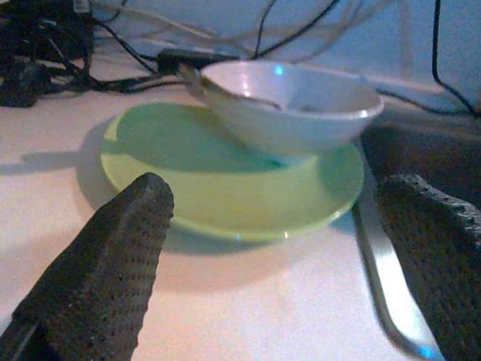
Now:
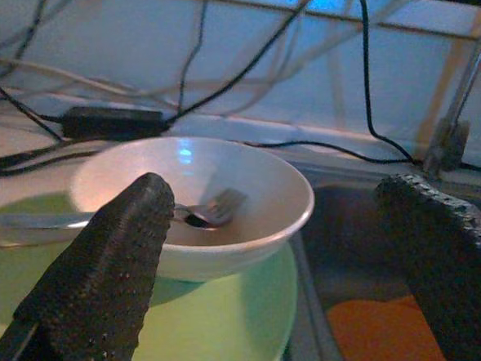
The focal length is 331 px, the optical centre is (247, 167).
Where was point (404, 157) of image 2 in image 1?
[466, 109]
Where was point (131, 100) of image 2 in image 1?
[212, 46]
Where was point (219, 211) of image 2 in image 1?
hidden
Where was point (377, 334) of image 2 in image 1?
hidden
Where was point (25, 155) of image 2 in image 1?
[135, 79]
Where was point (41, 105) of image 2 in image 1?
[138, 47]
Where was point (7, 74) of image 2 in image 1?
[113, 19]
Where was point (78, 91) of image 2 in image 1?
[170, 35]
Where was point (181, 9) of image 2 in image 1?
out of view
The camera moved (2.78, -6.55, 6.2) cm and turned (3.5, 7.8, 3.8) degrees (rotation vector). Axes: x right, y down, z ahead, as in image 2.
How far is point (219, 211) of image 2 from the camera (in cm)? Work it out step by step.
In image 1: hidden, so can't triangulate
Estimated depth ~ 27.5 cm
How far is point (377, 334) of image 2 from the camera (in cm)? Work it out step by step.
In image 1: hidden, so can't triangulate
Estimated depth ~ 35.7 cm
